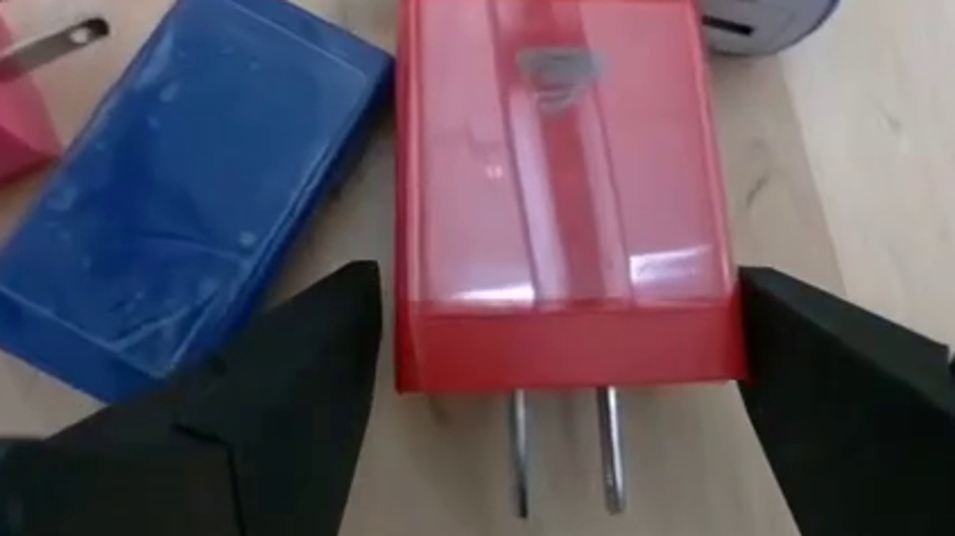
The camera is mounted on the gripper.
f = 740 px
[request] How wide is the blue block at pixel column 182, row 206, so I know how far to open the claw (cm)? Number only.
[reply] 3.3
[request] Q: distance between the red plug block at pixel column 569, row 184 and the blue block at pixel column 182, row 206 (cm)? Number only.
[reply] 5.1
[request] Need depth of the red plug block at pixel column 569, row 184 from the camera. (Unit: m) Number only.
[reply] 0.093
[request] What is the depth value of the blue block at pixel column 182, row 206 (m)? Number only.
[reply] 0.097
